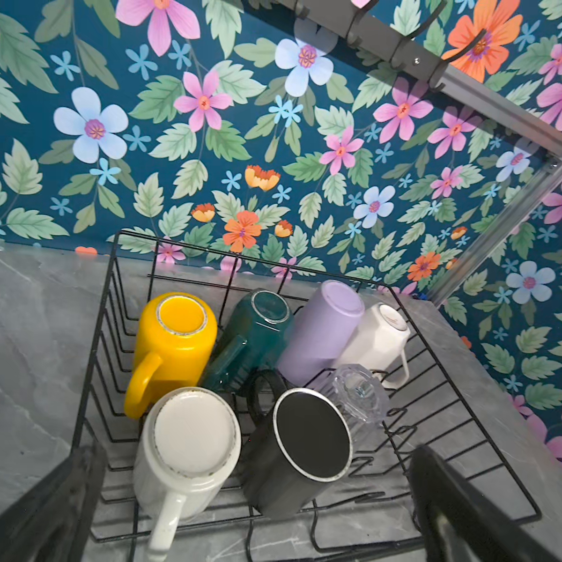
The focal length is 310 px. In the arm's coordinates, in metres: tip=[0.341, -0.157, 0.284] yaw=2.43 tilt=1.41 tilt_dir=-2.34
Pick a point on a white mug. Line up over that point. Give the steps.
White mug: pixel (188, 451)
Going straight down, the gripper lands: below the image
Gap right in the image ~ 0.006 m
Gap up in the image ~ 0.082 m
Image right, in the arm's axes = (cos(yaw), sin(yaw)) = (cos(2.43), sin(2.43)) = (-0.757, 0.653)
Image up, in the arm's axes = (-sin(yaw), cos(yaw)) = (-0.653, -0.757)
Move = gap right * image right + gap up * image up = 0.006 * (-0.757, 0.653) + 0.082 * (-0.653, -0.757) = (-0.058, -0.058) m
Target = tip + move = (0.341, -0.157) + (-0.058, -0.058) = (0.283, -0.215) m
Length of the move = sqrt((-0.058)**2 + (-0.058)**2) = 0.082 m
Lined up before moving (within 0.02 m)? 0.082 >= 0.02, so no
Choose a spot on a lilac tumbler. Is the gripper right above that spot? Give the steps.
Lilac tumbler: pixel (326, 322)
Going straight down, the gripper lands: below the image
Gap right in the image ~ 0.141 m
Gap up in the image ~ 0.234 m
Image right, in the arm's axes = (cos(yaw), sin(yaw)) = (cos(2.43), sin(2.43)) = (-0.757, 0.653)
Image up, in the arm's axes = (-sin(yaw), cos(yaw)) = (-0.653, -0.757)
Move = gap right * image right + gap up * image up = 0.141 * (-0.757, 0.653) + 0.234 * (-0.653, -0.757) = (-0.260, -0.085) m
Target = tip + move = (0.341, -0.157) + (-0.260, -0.085) = (0.081, -0.242) m
Length of the move = sqrt((-0.260)**2 + (-0.085)**2) = 0.274 m
Lined up (within 0.02 m)? 0.274 >= 0.02, so no
